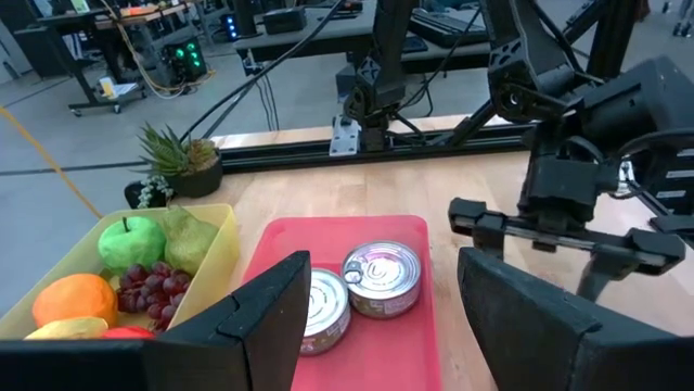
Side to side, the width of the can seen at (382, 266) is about 3.0 inches.
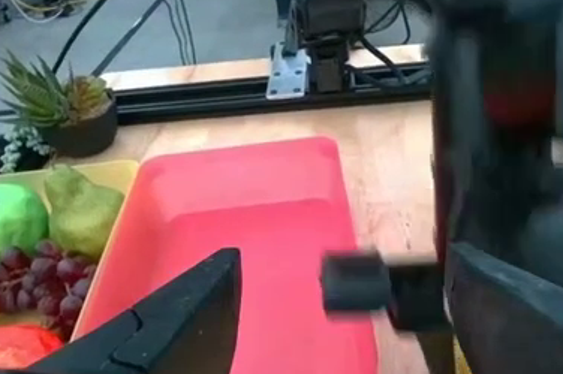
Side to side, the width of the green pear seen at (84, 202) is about 2.3 inches.
